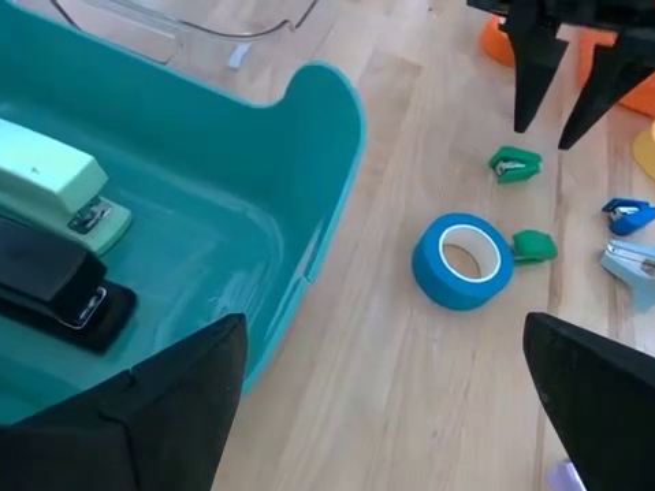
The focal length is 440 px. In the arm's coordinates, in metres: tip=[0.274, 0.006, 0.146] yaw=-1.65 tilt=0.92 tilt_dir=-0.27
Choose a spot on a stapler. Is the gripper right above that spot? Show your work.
Stapler: at (30, 173)
Spot straight below the gripper: (297, 429)
Gap right in the image ≈ -0.143 m
Gap up in the image ≈ 0.103 m
Image right, in the arm's axes = (cos(yaw), sin(yaw)) = (cos(-1.65), sin(-1.65)) = (-0.079, -0.997)
Image up, in the arm's axes = (-sin(yaw), cos(yaw)) = (0.997, -0.079)
Move = gap right × image right + gap up × image up = -0.143 × (-0.079, -0.997) + 0.103 × (0.997, -0.079) = (0.114, 0.134) m
Goal = tip + move = (0.274, 0.006) + (0.114, 0.134) = (0.388, 0.140) m
Length of the move = √(0.114² + 0.134²) = 0.176 m
Lined up (within 0.02 m)? 0.176 ≥ 0.02, so no
